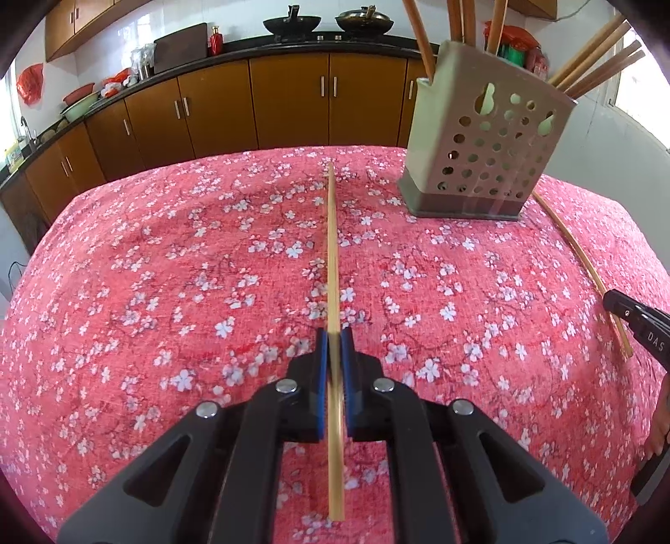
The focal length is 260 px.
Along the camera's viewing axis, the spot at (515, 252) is 18 centimeters out.
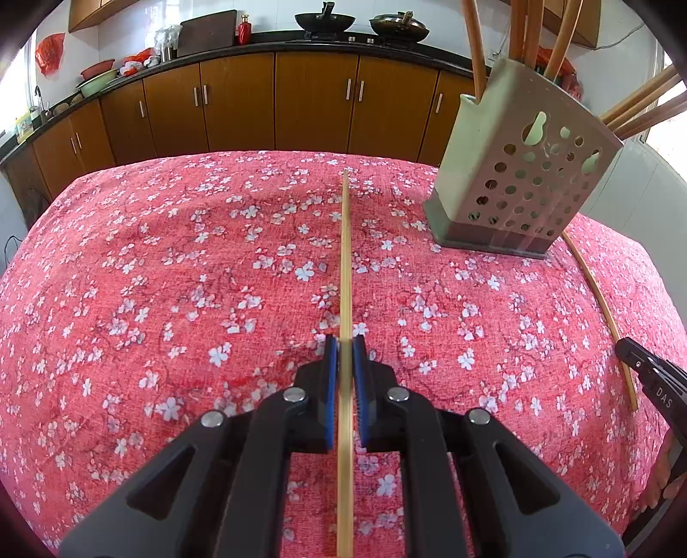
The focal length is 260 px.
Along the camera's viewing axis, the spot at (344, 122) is 114 centimeters out.
